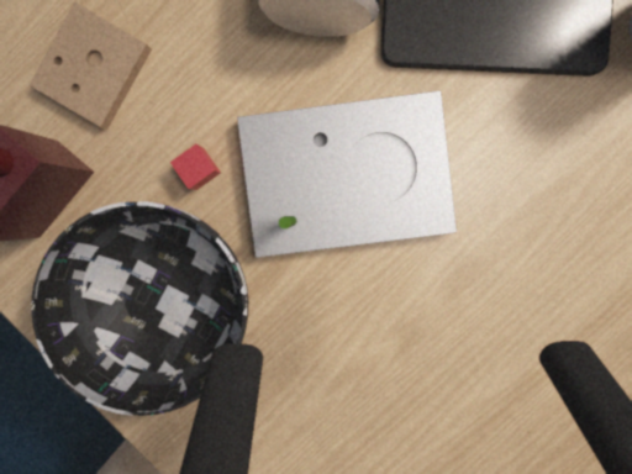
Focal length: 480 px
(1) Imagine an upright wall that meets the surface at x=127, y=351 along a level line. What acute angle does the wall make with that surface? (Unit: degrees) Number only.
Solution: 47
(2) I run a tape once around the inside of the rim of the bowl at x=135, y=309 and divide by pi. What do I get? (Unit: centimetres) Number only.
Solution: 12
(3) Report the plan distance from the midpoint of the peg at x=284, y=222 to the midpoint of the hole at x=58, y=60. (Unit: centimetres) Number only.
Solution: 19
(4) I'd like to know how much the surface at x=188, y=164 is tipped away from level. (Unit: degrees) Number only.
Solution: 0
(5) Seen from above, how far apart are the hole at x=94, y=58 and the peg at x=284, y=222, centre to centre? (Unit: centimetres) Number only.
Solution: 17
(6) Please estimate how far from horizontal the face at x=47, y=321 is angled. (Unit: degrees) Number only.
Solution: 85
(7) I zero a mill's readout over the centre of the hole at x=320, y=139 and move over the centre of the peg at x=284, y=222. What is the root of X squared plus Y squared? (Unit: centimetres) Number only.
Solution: 6
